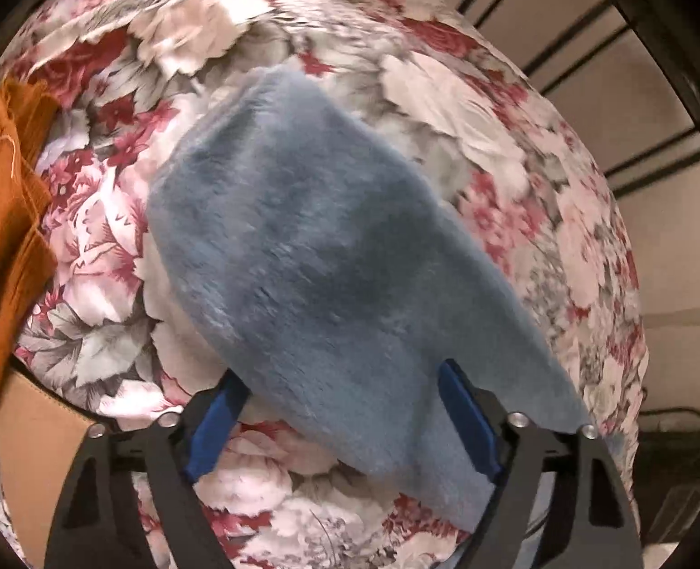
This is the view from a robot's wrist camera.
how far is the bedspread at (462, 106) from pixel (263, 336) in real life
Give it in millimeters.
150 mm.
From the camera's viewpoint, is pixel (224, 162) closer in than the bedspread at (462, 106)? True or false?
True.
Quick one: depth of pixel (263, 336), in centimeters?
8.9 cm.
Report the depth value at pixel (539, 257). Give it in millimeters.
135 mm.
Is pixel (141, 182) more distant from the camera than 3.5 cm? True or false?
True.
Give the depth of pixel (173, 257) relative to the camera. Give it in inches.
3.3 in.
